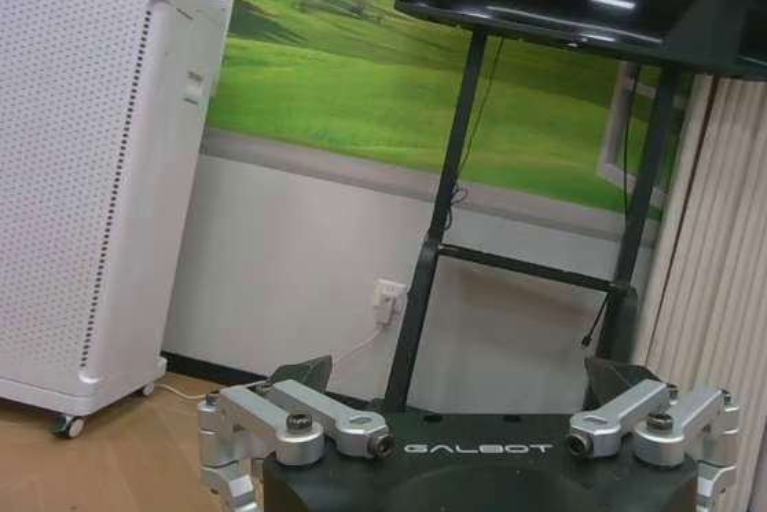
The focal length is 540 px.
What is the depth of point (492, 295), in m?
1.604
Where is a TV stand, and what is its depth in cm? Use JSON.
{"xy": [619, 328], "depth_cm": 132.0}
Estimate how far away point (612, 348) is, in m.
1.325
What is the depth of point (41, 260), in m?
1.169
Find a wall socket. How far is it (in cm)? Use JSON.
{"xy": [389, 295], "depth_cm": 160.4}
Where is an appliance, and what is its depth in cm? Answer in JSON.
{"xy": [112, 40], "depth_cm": 113.4}
